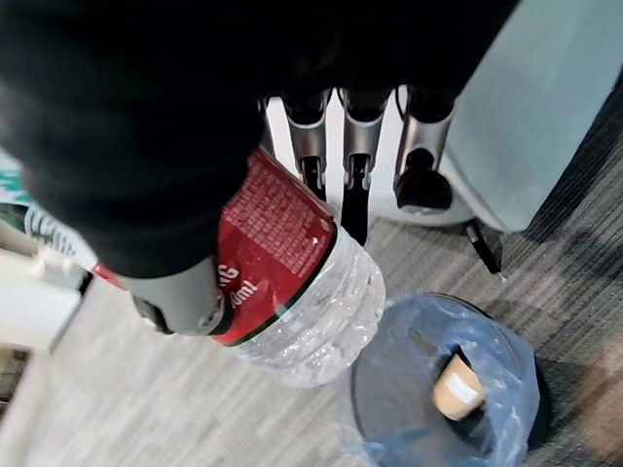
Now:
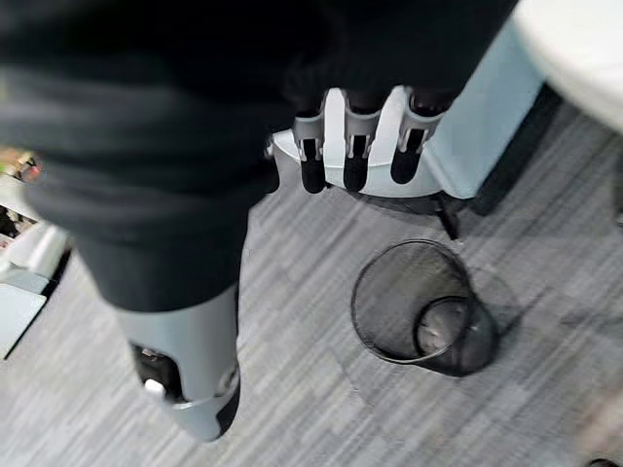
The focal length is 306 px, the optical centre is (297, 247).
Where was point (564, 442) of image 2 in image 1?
out of view
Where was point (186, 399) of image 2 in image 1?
on the gripper
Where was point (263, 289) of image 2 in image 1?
hidden
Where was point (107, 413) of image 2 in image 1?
[126, 424]
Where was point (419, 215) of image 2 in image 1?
[450, 237]
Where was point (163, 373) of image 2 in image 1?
on the gripper
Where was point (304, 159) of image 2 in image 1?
moved
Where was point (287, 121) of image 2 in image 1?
on the gripper
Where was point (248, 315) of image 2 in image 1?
hidden
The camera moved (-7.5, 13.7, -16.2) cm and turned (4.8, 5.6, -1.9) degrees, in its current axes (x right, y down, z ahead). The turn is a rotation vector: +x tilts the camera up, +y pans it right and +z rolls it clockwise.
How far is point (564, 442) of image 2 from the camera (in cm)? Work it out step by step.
In image 1: out of view, so can't triangulate
Depth ≈ 51.0 cm
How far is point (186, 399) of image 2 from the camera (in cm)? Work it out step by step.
In image 1: it moves with the camera, so can't triangulate
Depth ≈ 6.9 cm
